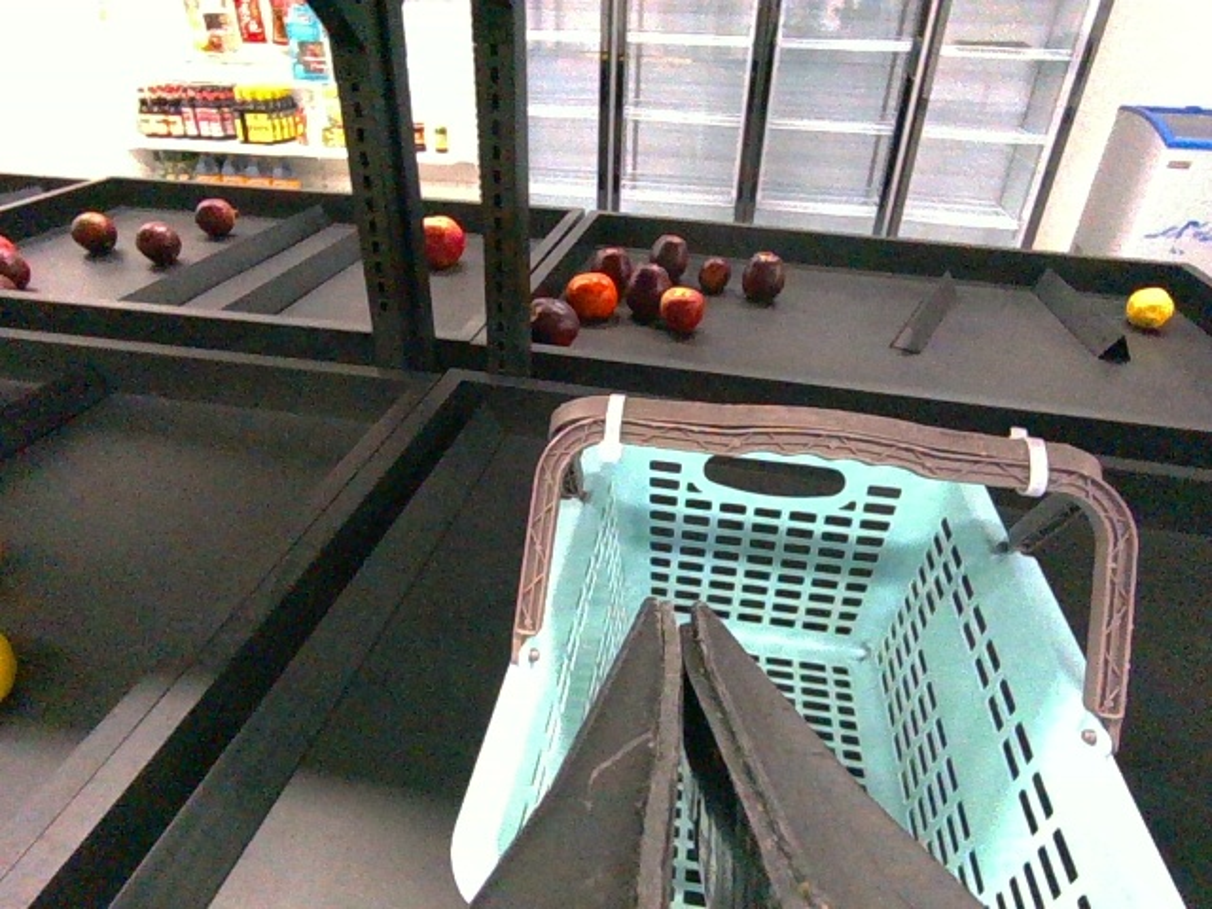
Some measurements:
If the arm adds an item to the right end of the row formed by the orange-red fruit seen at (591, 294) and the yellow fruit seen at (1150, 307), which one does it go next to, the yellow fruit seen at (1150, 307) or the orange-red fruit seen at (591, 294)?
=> the yellow fruit
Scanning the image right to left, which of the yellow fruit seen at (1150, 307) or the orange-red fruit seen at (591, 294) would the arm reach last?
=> the orange-red fruit
